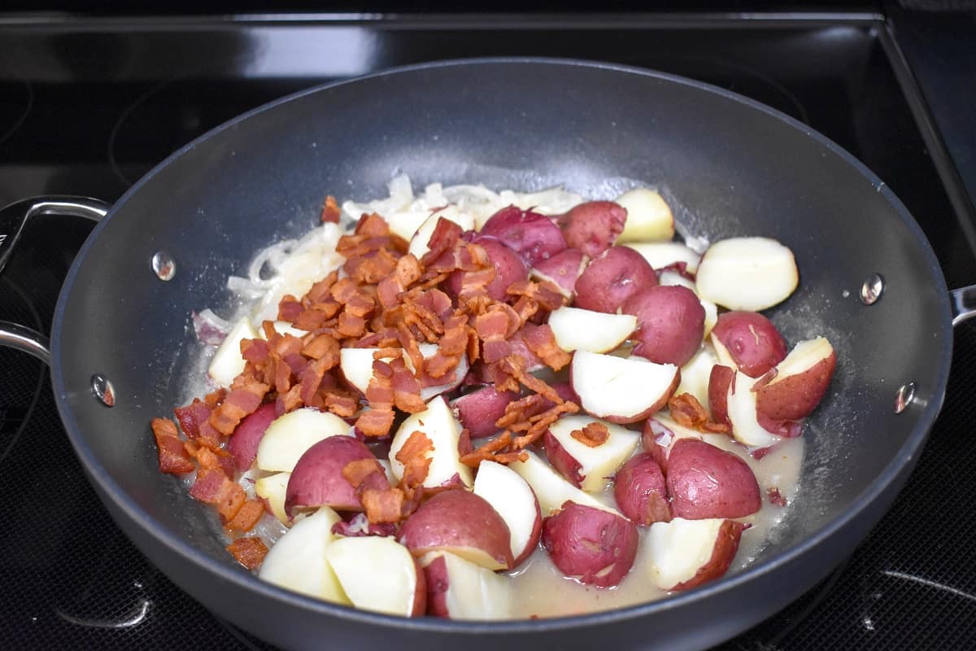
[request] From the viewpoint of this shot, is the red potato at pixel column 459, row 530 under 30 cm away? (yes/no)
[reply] no
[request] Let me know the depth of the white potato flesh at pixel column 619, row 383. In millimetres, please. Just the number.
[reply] 594
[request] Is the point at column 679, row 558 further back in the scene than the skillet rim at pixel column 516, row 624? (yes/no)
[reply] yes
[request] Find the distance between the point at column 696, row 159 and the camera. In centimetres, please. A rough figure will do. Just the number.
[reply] 71
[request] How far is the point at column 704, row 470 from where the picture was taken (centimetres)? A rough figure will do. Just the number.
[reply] 56
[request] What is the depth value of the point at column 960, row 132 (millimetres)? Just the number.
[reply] 753
